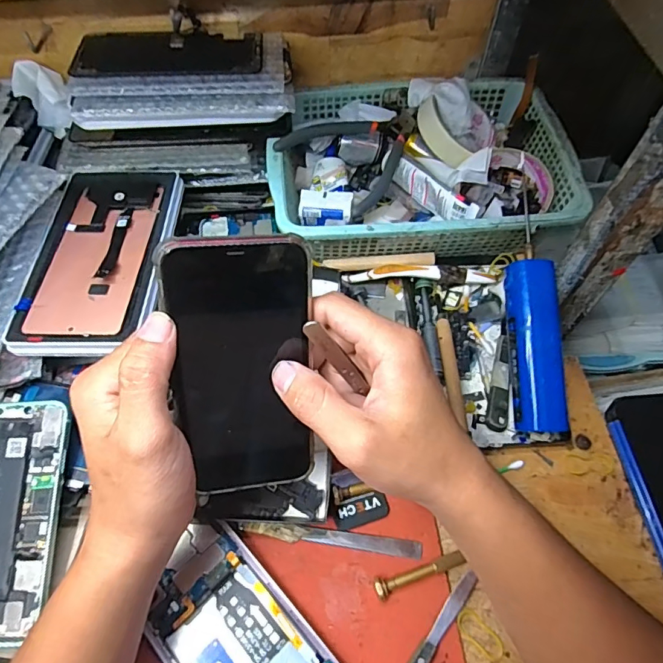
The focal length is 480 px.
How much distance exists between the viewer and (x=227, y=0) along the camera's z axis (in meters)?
0.403

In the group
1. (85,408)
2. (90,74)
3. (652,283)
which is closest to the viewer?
(85,408)

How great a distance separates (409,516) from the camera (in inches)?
13.47

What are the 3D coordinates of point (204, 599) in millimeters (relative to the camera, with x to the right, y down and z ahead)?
(-82, 174, 310)

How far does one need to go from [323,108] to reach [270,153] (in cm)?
10.0

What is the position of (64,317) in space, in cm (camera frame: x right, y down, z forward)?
(-19.6, -1.0, 35.0)

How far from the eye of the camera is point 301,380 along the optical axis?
24.4cm

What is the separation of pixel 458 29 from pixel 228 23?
208mm

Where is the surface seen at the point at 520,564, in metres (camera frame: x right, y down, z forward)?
(0.097, 0.120, 0.245)

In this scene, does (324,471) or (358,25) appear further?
(358,25)

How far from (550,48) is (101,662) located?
1061mm

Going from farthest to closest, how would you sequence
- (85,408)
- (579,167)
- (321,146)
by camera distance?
(321,146)
(579,167)
(85,408)

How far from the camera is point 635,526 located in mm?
340

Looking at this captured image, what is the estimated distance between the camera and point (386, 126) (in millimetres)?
460

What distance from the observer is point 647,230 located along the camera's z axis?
296mm

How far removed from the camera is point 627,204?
283mm

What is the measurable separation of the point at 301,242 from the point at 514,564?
0.199 m

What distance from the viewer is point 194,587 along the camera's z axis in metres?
0.314

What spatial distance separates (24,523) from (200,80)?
0.346m

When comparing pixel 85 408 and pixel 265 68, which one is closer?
pixel 85 408

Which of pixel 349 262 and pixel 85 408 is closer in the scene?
pixel 85 408

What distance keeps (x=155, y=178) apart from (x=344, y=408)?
305 millimetres

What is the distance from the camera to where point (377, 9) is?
0.416m
